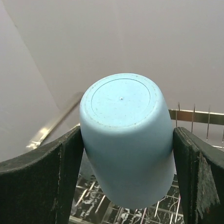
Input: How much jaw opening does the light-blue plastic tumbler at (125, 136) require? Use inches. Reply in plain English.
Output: Width-wise, the light-blue plastic tumbler at (125, 136) comes in at 2.3 in.
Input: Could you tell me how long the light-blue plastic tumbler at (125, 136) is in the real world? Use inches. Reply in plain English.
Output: Lengthwise, the light-blue plastic tumbler at (125, 136) comes in at around 4.1 in.
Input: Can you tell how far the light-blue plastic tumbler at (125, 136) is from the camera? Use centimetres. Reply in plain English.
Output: From the lens, the light-blue plastic tumbler at (125, 136) is about 10.4 cm away.
